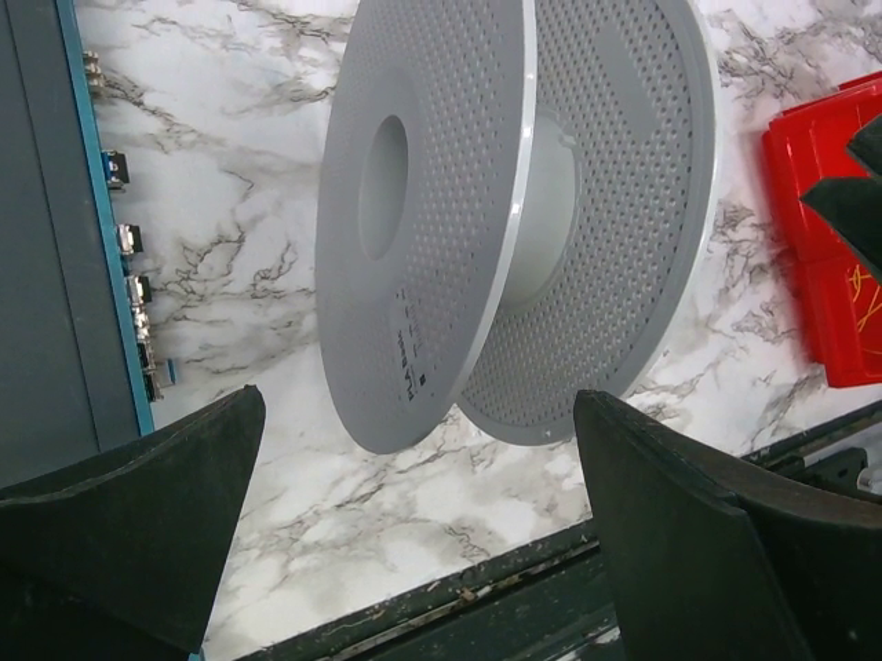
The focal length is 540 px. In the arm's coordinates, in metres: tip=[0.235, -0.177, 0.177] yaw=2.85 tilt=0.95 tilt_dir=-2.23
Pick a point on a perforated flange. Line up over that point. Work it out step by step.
Perforated flange: at (626, 65)
Spot straight below the gripper: (406, 400)
Gap right in the image ≈ 0.071 m
Gap up in the image ≈ 0.107 m
Image right, in the arm's axes = (cos(yaw), sin(yaw)) = (cos(2.85), sin(2.85)) = (-0.958, 0.287)
Image up, in the arm's axes = (-sin(yaw), cos(yaw)) = (-0.287, -0.958)
Move = gap right × image right + gap up × image up = 0.071 × (-0.958, 0.287) + 0.107 × (-0.287, -0.958) = (-0.099, -0.082) m
Goal = tip + move = (0.235, -0.177) + (-0.099, -0.082) = (0.136, -0.259) m
Length of the move = √((-0.099)² + (-0.082)²) = 0.129 m
Lined up before moving (within 0.02 m)? 0.129 ≥ 0.02, so no
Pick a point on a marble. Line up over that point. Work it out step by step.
Marble: at (215, 106)
Spot straight below the gripper: (406, 400)
Gap right in the image ≈ -0.042 m
Gap up in the image ≈ 0.134 m
Image right, in the arm's axes = (cos(yaw), sin(yaw)) = (cos(2.85), sin(2.85)) = (-0.958, 0.287)
Image up, in the arm's axes = (-sin(yaw), cos(yaw)) = (-0.287, -0.958)
Move = gap right × image right + gap up × image up = -0.042 × (-0.958, 0.287) + 0.134 × (-0.287, -0.958) = (0.002, -0.140) m
Goal = tip + move = (0.235, -0.177) + (0.002, -0.140) = (0.237, -0.317) m
Length of the move = √(0.002² + (-0.140)²) = 0.140 m
Lined up before moving (within 0.02 m)? 0.140 ≥ 0.02, so no
